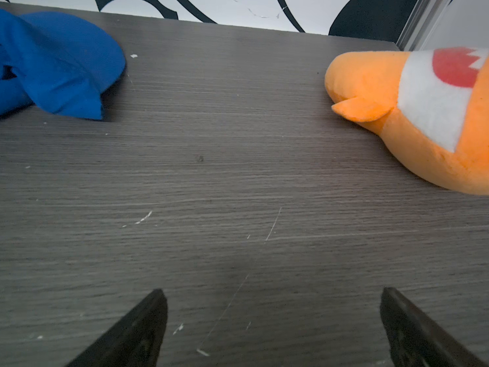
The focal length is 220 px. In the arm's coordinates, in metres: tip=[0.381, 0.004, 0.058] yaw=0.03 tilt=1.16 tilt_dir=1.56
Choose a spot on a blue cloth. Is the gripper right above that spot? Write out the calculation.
Blue cloth: pixel (47, 60)
Going straight down, the gripper lands at: (267, 316)
Offset right in the image ≈ -0.180 m
Offset up in the image ≈ 0.158 m
Image right, in the arm's axes = (cos(yaw), sin(yaw)) = (cos(0.03), sin(0.03)) = (1.000, 0.030)
Image up, in the arm's axes = (-sin(yaw), cos(yaw)) = (-0.030, 1.000)
Move = offset right × image right + offset up × image up = -0.180 × (1.000, 0.030) + 0.158 × (-0.030, 1.000) = (-0.185, 0.153) m
New position = tip + move = (0.381, 0.004) + (-0.185, 0.153) = (0.196, 0.157) m
Length of the move = √((-0.185)² + 0.153²) = 0.240 m
Lined up (within 0.02 m)? 0.240 ≥ 0.02, so no
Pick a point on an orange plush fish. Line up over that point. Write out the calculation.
Orange plush fish: pixel (484, 120)
Going straight down, the gripper lands at: (267, 316)
Offset right in the image ≈ 0.131 m
Offset up in the image ≈ 0.088 m
Image right, in the arm's axes = (cos(yaw), sin(yaw)) = (cos(0.03), sin(0.03)) = (1.000, 0.030)
Image up, in the arm's axes = (-sin(yaw), cos(yaw)) = (-0.030, 1.000)
Move = offset right × image right + offset up × image up = 0.131 × (1.000, 0.030) + 0.088 × (-0.030, 1.000) = (0.128, 0.092) m
New position = tip + move = (0.381, 0.004) + (0.128, 0.092) = (0.509, 0.096) m
Length of the move = √(0.128² + 0.092²) = 0.158 m
Lined up before moving (within 0.02 m)? 0.158 ≥ 0.02, so no
